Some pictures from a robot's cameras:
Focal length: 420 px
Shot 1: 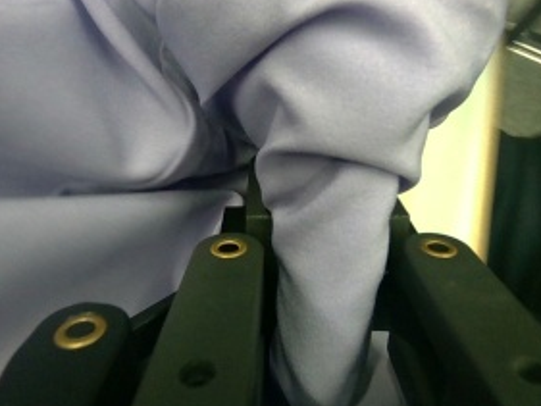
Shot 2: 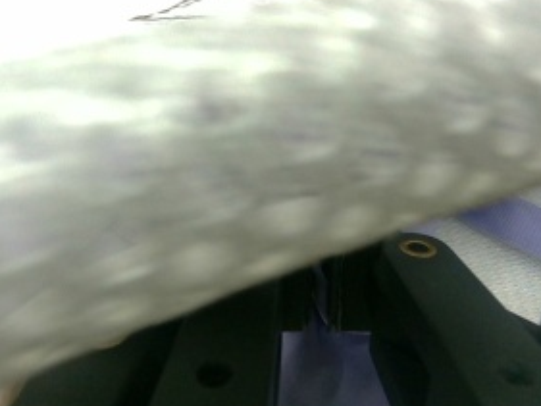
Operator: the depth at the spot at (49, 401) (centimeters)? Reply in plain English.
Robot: Measured from the camera, the spot at (49, 401) is 4.9 cm away.
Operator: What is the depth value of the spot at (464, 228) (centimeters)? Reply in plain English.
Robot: Relative to the camera, the spot at (464, 228) sits at a depth of 12.7 cm.
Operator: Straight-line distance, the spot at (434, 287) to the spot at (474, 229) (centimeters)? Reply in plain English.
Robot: The spot at (434, 287) and the spot at (474, 229) sit about 7.1 cm from each other.
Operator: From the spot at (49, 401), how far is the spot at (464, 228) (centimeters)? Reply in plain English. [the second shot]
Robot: Between the spot at (49, 401) and the spot at (464, 228), the distance is 11.7 cm.
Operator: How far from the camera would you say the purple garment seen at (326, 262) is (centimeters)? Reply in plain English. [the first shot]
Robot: The purple garment seen at (326, 262) lies at roughly 7.5 cm from the camera.
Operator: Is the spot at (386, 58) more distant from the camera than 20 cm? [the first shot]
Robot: no
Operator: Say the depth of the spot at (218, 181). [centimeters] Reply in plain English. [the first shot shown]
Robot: The spot at (218, 181) is at a depth of 14.3 cm.
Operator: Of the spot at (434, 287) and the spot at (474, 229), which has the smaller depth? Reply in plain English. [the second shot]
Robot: Checking the spot at (434, 287) against the spot at (474, 229), the one with less depth is the spot at (434, 287).
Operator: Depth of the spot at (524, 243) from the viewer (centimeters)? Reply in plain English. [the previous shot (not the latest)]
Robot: Looking through the camera, the spot at (524, 243) is about 27.7 cm away.
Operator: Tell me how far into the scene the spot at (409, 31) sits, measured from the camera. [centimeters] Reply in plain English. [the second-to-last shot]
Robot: From where the picture was taken, the spot at (409, 31) is about 7.0 cm away.
